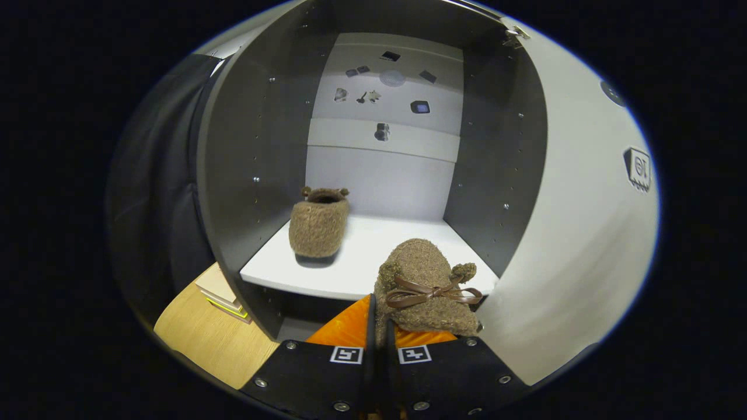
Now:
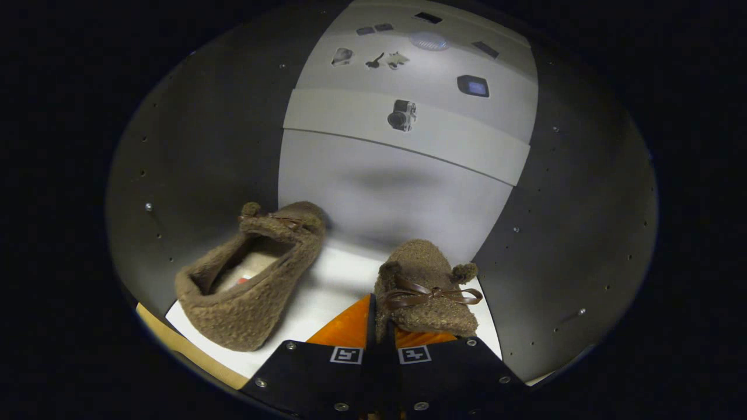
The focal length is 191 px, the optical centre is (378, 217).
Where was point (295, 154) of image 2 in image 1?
[317, 161]
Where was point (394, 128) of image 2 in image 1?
[378, 140]
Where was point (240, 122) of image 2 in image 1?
[289, 138]
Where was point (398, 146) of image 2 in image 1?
[382, 150]
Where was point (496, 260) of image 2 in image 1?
[457, 208]
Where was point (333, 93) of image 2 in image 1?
[338, 121]
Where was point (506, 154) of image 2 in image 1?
[446, 145]
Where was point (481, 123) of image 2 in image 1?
[427, 130]
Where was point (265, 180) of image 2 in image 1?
[299, 179]
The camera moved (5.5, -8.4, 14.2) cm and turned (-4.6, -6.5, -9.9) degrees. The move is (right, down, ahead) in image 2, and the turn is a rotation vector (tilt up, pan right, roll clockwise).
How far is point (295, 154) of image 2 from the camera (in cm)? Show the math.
Match in image 1: (317, 161)
Lens distortion: too large to triangulate
Depth by eye ≈ 23.3 cm
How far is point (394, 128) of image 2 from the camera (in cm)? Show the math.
Match in image 1: (378, 140)
Lens distortion: too large to triangulate
Depth by eye ≈ 20.3 cm
